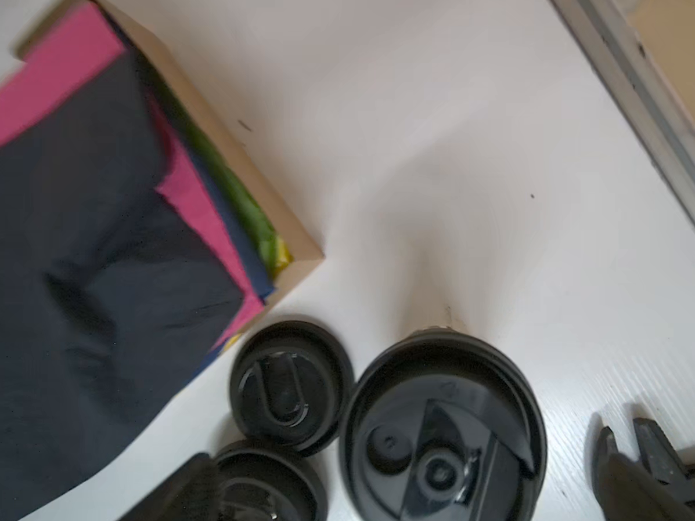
Query: Range to point [645, 391] in inches?
Result: 9.3 inches
Query: Please determine whether point [298, 53] is closer to the camera than point [61, 387].
Result: Nope
Query: i need the depth for point [363, 340]
[inches]
Result: 11.1 inches
Query: ok so point [416, 512] and point [681, 256], which one is further away from the camera in this shot
Result: Point [681, 256]
Query: What is the true 3D distance from point [681, 256] to point [645, 391] in inches?
Result: 3.5 inches
Query: Distance of point [294, 348] from camera < 20 inches?
Result: Yep
Query: Roughly how far is point [294, 348] from point [61, 387] in the actual scene in inches?
Result: 5.0 inches
